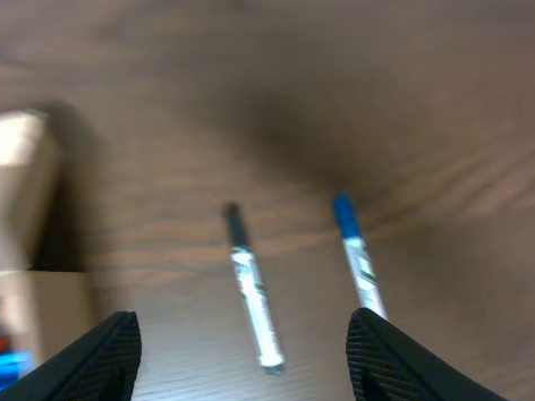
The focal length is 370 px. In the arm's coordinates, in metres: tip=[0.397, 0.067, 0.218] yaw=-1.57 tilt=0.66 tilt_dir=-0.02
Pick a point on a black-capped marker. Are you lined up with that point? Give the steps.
Black-capped marker: at (254, 293)
Going straight down, the gripper lands at: (235, 304)
Offset right in the picture ≈ 0.015 m
Offset up in the picture ≈ 0.010 m
Picture right, in the arm's axes = (cos(yaw), sin(yaw)) = (cos(-1.57), sin(-1.57)) = (0.001, -1.000)
Picture up, in the arm's axes = (-sin(yaw), cos(yaw)) = (1.000, 0.001)
Move = offset right × picture right + offset up × picture up = 0.015 × (0.001, -1.000) + 0.010 × (1.000, 0.001) = (0.010, -0.015) m
Target = tip + move = (0.397, 0.067) + (0.010, -0.015) = (0.407, 0.052) m
Distance to move = √(0.010² + (-0.015)²) = 0.018 m
Lined up (within 0.02 m)? 0.018 < 0.02, so yes
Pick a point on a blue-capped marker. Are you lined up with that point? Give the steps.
Blue-capped marker: at (357, 259)
Going straight down, the gripper lands at: (235, 304)
Offset right in the picture ≈ 0.106 m
Offset up in the picture ≈ 0.039 m
Picture right, in the arm's axes = (cos(yaw), sin(yaw)) = (cos(-1.57), sin(-1.57)) = (0.001, -1.000)
Picture up, in the arm's axes = (-sin(yaw), cos(yaw)) = (1.000, 0.001)
Move = offset right × picture right + offset up × picture up = 0.106 × (0.001, -1.000) + 0.039 × (1.000, 0.001) = (0.039, -0.106) m
Target = tip + move = (0.397, 0.067) + (0.039, -0.106) = (0.436, -0.039) m
Distance to move = √(0.039² + (-0.106)²) = 0.113 m
Lined up (within 0.02 m)? 0.113 ≥ 0.02, so no
